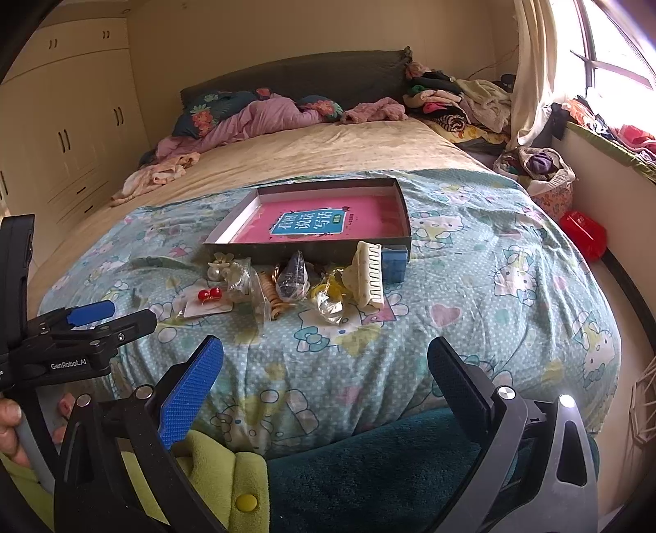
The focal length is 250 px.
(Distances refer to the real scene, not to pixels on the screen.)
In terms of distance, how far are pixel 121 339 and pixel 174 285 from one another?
0.25 meters

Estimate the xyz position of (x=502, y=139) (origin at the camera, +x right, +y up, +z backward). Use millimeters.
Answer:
(1223, 903, -1256)

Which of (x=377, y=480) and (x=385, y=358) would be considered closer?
(x=377, y=480)

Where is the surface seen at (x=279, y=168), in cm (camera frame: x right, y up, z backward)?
(-14.7, 32.3, -74.9)

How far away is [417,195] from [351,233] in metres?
0.19

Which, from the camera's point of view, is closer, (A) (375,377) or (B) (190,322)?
(A) (375,377)

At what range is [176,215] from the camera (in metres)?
0.57

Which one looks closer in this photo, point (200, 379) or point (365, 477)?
point (200, 379)

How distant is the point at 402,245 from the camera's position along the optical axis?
29.6 cm

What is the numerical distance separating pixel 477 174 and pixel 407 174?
18.2cm

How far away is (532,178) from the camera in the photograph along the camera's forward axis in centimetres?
102.2

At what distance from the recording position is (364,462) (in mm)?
151

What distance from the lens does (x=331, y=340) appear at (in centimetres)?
25.3

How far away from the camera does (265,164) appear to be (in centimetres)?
80.7

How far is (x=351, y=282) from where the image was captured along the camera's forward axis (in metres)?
0.30

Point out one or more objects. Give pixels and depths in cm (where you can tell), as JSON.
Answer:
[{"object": "small blue box", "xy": [394, 262], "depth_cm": 28.7}, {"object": "card", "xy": [209, 308], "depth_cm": 30.4}, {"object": "shallow dark box", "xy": [311, 248], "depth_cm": 32.5}, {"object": "beige sheet", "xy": [308, 148]}]

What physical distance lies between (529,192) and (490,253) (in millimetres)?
1226

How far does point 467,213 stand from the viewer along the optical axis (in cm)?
40.0
